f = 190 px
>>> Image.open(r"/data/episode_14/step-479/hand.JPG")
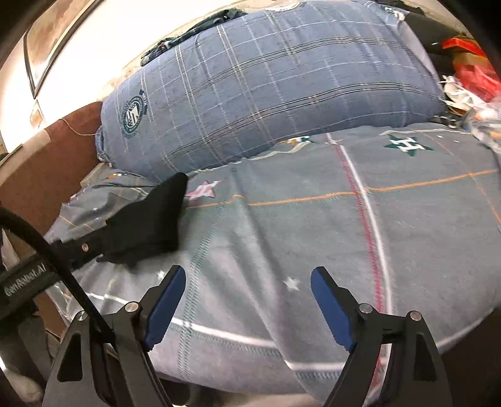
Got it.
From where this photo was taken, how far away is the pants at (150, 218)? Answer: The depth of the pants at (150, 218) is 0.289 m.
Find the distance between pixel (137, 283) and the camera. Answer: The distance from the camera to pixel (137, 283) comes out to 0.272 m.
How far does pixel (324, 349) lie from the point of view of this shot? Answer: The distance from the camera to pixel (324, 349) comes out to 0.133 m.
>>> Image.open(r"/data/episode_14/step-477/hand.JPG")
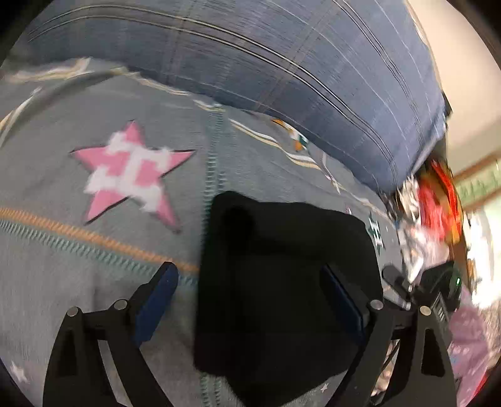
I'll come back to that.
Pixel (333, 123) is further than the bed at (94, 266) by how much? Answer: Pixel (333, 123) sits deeper in the scene than the bed at (94, 266), by 0.239 m.
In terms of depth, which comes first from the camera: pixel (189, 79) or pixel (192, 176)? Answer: Looking at pixel (189, 79) and pixel (192, 176), the camera sits closer to pixel (192, 176).
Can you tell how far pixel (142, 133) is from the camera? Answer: Seen from the camera, pixel (142, 133) lies at a depth of 0.119 m.
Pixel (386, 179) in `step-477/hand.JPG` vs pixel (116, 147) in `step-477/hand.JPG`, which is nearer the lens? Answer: Looking at pixel (386, 179) in `step-477/hand.JPG` and pixel (116, 147) in `step-477/hand.JPG`, the camera sits closer to pixel (116, 147) in `step-477/hand.JPG`.
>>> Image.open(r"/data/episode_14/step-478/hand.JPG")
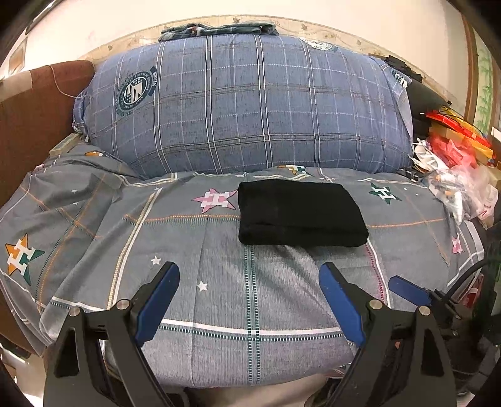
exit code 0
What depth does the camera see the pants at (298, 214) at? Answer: From the lens, the pants at (298, 214) are about 0.292 m away.
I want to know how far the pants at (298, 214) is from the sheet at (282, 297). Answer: The segment joining the pants at (298, 214) and the sheet at (282, 297) has a length of 0.126 m.
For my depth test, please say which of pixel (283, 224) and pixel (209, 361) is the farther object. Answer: Comparing pixel (283, 224) with pixel (209, 361), the object at greater depth is pixel (283, 224).
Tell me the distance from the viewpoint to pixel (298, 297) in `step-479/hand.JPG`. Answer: Pixel (298, 297) in `step-479/hand.JPG` is at a depth of 0.175 m.
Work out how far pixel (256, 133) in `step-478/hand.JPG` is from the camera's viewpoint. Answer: In camera coordinates, pixel (256, 133) in `step-478/hand.JPG` has a depth of 0.518 m.
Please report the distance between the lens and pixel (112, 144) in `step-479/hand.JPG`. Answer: Along the camera's viewing axis, pixel (112, 144) in `step-479/hand.JPG` is 0.583 m out.
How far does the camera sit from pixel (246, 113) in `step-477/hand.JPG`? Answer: The range from the camera to pixel (246, 113) in `step-477/hand.JPG` is 0.222 m.
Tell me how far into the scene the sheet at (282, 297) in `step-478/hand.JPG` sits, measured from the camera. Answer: From the lens, the sheet at (282, 297) in `step-478/hand.JPG` is about 0.247 m away.
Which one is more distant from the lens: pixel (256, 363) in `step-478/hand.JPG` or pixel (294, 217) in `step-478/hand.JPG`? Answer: Ranking pixel (256, 363) in `step-478/hand.JPG` and pixel (294, 217) in `step-478/hand.JPG` by depth, the farther comes out as pixel (294, 217) in `step-478/hand.JPG`.
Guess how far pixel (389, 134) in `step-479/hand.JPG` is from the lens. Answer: Pixel (389, 134) in `step-479/hand.JPG` lies at roughly 0.306 m from the camera.
